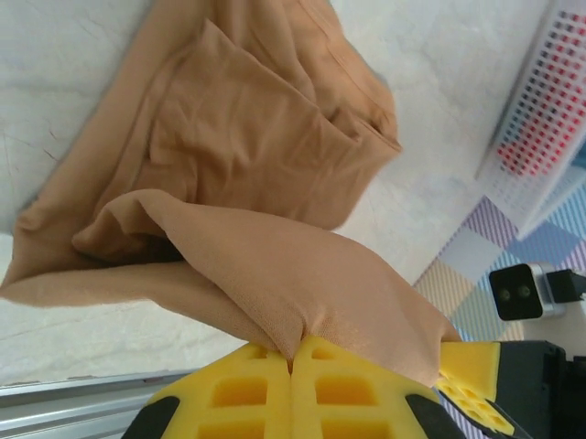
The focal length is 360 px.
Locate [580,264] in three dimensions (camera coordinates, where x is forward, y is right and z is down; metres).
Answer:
(0.631, 0.520, 0.078)

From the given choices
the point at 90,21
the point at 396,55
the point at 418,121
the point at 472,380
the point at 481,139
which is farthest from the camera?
the point at 481,139

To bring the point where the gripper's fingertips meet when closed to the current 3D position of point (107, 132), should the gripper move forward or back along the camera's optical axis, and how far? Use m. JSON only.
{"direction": "forward", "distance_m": 0.079}

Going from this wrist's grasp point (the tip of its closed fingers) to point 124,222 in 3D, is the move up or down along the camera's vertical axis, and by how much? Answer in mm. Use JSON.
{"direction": "up", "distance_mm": 34}

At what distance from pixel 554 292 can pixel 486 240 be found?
50.8 centimetres

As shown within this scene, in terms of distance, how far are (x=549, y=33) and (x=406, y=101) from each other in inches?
9.03

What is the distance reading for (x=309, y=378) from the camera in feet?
0.226

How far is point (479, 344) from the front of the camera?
0.220m

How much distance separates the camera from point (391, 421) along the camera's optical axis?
0.189 ft

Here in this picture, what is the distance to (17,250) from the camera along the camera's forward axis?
0.172 metres

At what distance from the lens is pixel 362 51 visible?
0.254m

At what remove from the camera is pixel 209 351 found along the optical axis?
1.143 feet

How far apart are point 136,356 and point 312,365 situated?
0.839 feet

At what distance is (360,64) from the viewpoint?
0.838ft

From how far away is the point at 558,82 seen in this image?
409mm

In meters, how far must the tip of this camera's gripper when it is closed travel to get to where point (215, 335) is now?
0.266

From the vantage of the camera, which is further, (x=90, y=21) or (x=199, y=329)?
(x=199, y=329)

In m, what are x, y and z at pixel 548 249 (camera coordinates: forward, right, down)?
(0.661, 0.485, 0.053)

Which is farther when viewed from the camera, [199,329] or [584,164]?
[584,164]

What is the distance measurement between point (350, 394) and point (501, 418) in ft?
0.638

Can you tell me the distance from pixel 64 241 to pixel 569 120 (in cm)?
50.8

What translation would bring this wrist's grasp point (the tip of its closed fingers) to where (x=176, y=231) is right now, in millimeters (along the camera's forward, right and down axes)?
(27, -38, -31)

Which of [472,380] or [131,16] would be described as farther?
[472,380]

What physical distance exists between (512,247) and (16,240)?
0.770 m

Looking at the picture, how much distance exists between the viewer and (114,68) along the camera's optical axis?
0.525ft

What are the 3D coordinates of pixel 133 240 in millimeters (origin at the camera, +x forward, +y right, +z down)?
(183, -79, 10)

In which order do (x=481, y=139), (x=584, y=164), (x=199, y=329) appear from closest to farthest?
(x=199, y=329) < (x=481, y=139) < (x=584, y=164)
